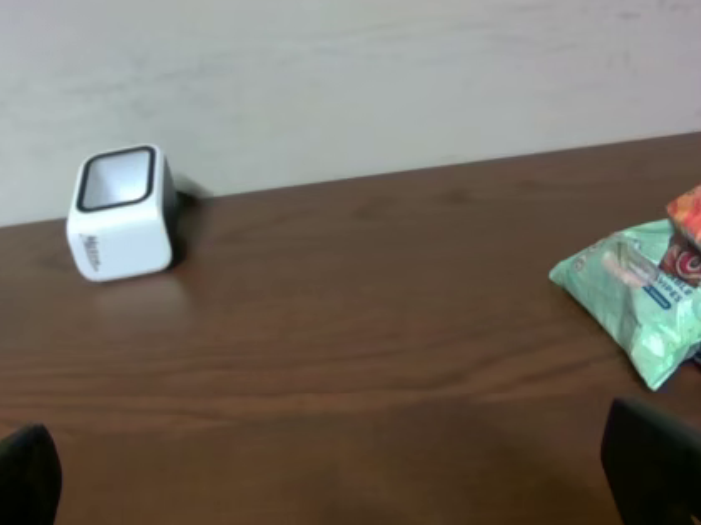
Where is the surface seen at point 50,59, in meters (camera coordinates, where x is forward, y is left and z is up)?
(0.541, 0.312, 0.212)

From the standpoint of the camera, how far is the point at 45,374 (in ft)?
1.26

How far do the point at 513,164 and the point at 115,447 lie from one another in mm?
472

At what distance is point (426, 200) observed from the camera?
0.55 meters

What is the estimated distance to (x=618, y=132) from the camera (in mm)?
598

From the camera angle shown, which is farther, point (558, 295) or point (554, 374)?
point (558, 295)

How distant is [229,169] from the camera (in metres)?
0.61

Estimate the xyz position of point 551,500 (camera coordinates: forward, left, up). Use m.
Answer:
(0.260, -0.094, -0.113)

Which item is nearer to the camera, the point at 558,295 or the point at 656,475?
the point at 656,475

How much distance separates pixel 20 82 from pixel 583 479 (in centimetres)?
62.0

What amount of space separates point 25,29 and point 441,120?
0.44m

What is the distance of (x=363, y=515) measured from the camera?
0.26 m

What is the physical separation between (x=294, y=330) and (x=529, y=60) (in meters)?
0.37

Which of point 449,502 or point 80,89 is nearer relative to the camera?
point 449,502

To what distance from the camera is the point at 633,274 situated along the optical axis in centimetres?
33.2

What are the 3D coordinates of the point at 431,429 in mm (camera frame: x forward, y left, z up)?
(304, -45, -93)

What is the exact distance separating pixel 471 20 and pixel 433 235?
22.3 cm

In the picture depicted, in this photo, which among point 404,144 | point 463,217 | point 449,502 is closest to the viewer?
point 449,502

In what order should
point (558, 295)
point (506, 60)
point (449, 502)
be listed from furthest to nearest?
1. point (506, 60)
2. point (558, 295)
3. point (449, 502)

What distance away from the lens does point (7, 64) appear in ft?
1.78

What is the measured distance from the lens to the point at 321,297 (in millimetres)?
426

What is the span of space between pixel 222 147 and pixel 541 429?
44.2 centimetres

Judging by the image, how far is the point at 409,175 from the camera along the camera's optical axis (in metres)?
0.60
